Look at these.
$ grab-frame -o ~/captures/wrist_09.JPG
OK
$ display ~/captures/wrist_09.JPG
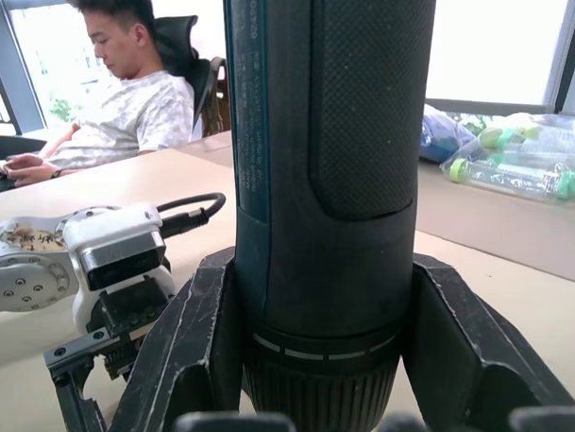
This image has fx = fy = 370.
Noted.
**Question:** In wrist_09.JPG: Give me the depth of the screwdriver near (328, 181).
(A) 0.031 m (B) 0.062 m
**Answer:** B

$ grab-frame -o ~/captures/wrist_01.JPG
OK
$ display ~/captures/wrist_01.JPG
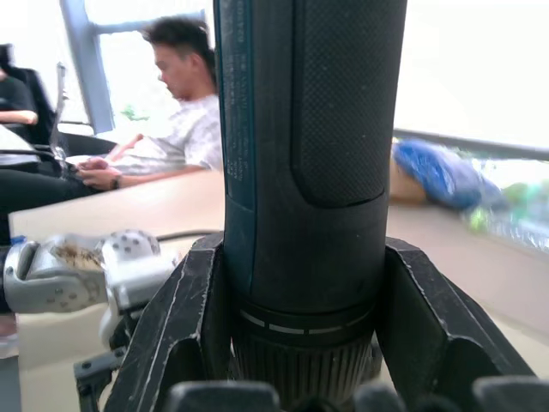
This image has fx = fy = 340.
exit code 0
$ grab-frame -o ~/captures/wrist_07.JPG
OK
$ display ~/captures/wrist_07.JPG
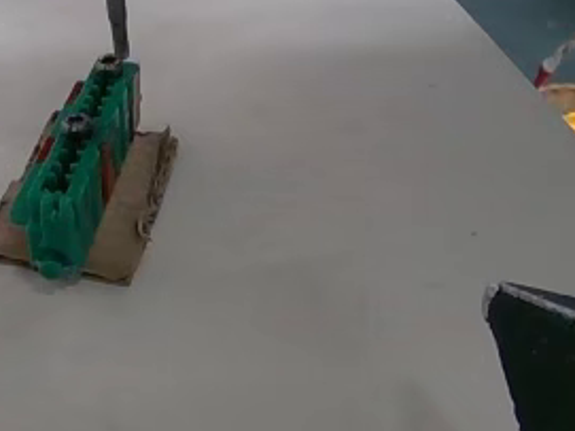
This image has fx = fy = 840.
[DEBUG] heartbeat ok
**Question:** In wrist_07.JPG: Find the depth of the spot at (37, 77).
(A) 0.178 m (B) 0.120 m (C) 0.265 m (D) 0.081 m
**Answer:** A

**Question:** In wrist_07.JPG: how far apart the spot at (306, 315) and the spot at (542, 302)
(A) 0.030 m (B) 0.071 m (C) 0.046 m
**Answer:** C

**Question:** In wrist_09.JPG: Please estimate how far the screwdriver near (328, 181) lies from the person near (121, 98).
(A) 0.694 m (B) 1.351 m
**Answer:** B

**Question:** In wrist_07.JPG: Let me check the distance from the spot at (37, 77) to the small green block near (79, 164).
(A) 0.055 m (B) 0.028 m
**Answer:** A

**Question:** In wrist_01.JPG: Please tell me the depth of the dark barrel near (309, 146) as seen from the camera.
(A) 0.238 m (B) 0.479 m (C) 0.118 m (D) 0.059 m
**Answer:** D

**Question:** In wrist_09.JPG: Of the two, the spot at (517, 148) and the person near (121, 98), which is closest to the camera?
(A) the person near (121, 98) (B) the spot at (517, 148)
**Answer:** B

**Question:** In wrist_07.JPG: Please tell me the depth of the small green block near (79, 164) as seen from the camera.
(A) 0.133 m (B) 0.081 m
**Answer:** A

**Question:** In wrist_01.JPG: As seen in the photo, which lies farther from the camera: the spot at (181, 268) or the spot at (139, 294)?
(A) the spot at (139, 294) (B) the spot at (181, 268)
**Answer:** A

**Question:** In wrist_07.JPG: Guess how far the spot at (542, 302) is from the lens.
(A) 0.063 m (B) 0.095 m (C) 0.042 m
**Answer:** B

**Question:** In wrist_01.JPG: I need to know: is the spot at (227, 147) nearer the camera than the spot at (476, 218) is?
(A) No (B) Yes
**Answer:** B

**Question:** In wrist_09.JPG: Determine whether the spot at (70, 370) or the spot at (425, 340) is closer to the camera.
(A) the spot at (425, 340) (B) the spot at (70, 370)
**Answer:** A

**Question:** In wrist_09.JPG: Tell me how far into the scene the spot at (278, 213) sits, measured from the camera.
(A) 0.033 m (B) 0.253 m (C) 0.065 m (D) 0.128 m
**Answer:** C

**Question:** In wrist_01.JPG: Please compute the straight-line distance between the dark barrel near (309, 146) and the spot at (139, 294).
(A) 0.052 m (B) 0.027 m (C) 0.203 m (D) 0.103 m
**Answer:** C

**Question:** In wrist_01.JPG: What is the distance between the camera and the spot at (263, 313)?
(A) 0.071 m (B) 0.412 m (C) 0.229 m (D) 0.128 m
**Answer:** A

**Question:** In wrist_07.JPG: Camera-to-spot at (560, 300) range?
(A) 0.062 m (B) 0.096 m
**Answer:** B

